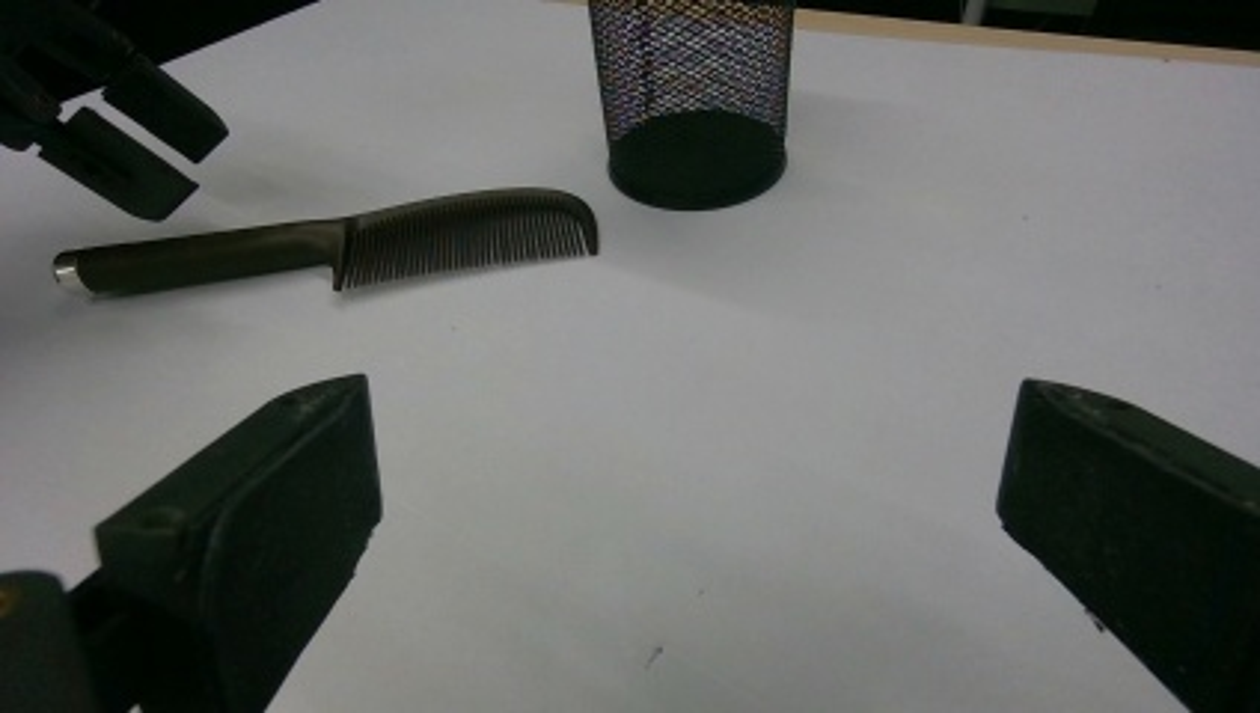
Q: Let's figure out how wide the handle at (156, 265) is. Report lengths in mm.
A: About 21 millimetres, judging by the image.
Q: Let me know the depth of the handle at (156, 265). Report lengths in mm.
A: 261 millimetres or so.
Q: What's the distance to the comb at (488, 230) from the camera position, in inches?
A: About 10.7 inches from the camera.
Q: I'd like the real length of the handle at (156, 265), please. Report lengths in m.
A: Somewhere around 0.114 metres.
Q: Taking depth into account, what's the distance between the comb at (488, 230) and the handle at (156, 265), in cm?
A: Straight line: 13.5 centimetres.
